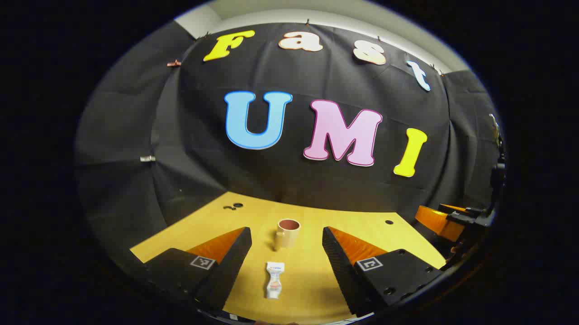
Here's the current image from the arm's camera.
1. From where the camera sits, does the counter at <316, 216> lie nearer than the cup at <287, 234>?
No
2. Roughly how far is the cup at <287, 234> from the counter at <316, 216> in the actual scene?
32.7 cm
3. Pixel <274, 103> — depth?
61.0 cm
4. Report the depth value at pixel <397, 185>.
63.1 cm
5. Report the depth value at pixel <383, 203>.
67.5 cm
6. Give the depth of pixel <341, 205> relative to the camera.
72.9 cm
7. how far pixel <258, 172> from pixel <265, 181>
6.6 cm
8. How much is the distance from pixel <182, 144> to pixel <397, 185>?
127.8 cm
